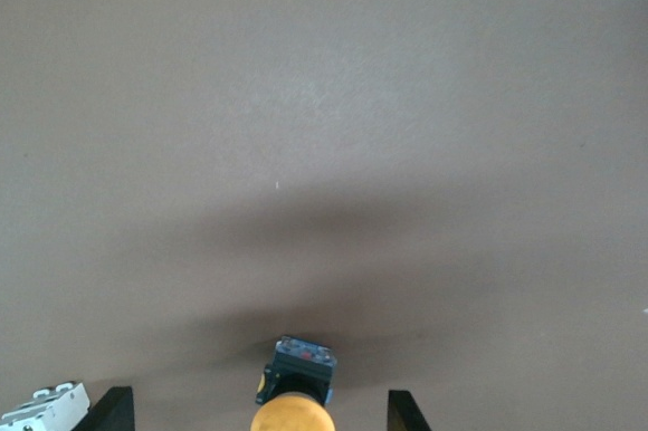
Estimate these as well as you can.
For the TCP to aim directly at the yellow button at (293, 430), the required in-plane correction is zero inches right and one inch down.
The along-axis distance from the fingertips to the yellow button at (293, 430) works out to one inch.
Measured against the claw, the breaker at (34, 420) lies left.
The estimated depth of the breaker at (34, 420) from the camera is ten inches.
